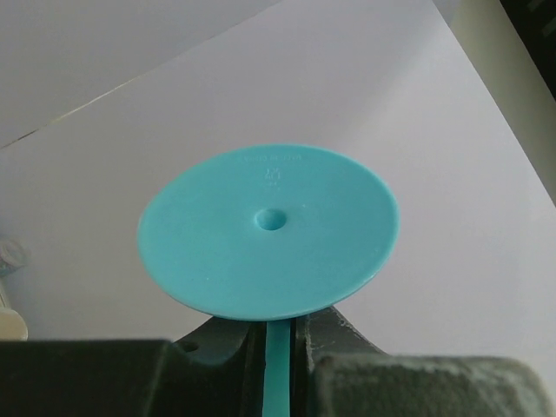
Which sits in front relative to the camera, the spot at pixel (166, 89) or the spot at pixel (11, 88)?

the spot at pixel (11, 88)

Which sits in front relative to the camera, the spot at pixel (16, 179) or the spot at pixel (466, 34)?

the spot at pixel (16, 179)

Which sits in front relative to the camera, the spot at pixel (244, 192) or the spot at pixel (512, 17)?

the spot at pixel (244, 192)

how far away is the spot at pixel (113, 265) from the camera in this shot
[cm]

71.2 centimeters

